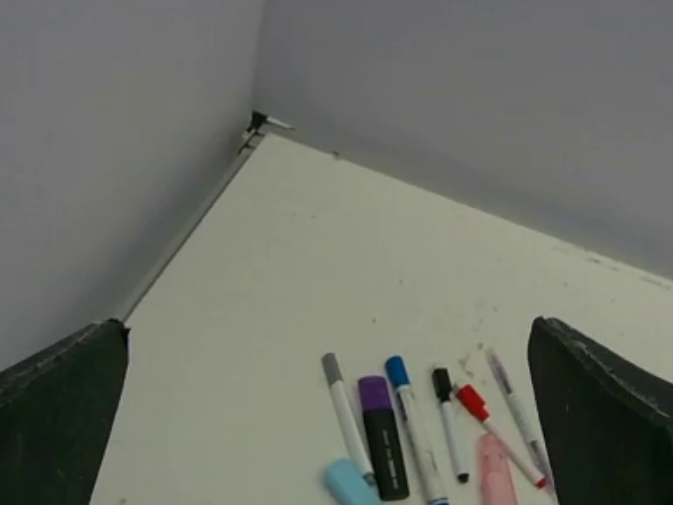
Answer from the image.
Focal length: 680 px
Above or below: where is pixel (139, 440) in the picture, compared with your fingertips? below
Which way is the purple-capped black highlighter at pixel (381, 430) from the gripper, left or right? right
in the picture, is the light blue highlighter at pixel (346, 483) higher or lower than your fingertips lower
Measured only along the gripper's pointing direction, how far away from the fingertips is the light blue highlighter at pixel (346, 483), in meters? 0.11 meters
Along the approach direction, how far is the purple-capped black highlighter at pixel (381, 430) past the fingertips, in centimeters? 16 centimeters
